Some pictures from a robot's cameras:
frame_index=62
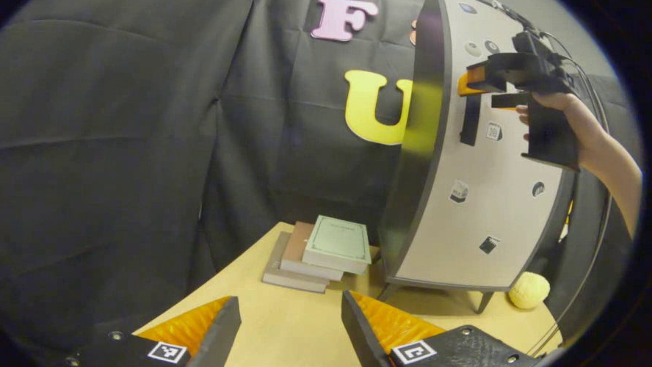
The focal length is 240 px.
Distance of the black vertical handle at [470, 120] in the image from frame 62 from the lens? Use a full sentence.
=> Along the camera's viewing axis, the black vertical handle at [470, 120] in the image from frame 62 is 14.7 in out.
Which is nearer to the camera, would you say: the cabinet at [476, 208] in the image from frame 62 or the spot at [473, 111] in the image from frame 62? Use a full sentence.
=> Between the spot at [473, 111] in the image from frame 62 and the cabinet at [476, 208] in the image from frame 62, the nearer to the camera turns out to be the spot at [473, 111] in the image from frame 62.
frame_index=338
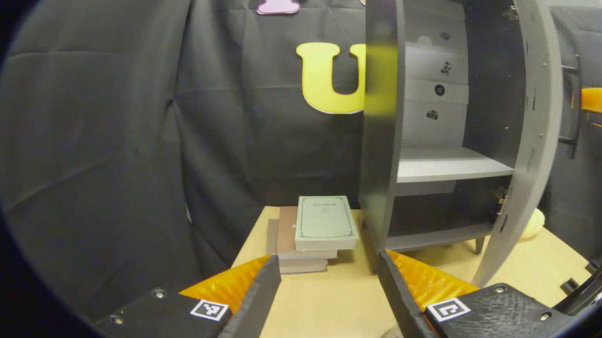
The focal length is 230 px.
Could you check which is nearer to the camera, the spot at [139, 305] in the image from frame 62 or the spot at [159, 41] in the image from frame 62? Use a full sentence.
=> In the depth comparison of the spot at [139, 305] in the image from frame 62 and the spot at [159, 41] in the image from frame 62, the closer one is the spot at [159, 41] in the image from frame 62.
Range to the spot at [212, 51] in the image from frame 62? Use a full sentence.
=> The spot at [212, 51] in the image from frame 62 appears at a camera distance of 29.8 in.
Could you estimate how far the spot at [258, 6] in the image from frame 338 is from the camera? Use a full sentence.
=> The z-distance from the camera to the spot at [258, 6] in the image from frame 338 is 29.9 in.
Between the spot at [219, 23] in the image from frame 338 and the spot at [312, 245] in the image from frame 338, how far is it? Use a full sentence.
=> Measured point to point, the spot at [312, 245] in the image from frame 338 and the spot at [219, 23] in the image from frame 338 are 41.5 in apart.
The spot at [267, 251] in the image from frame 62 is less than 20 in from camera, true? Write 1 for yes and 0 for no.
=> 0
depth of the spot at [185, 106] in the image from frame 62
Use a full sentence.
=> Seen from the camera, the spot at [185, 106] in the image from frame 62 lies at a depth of 28.4 in.
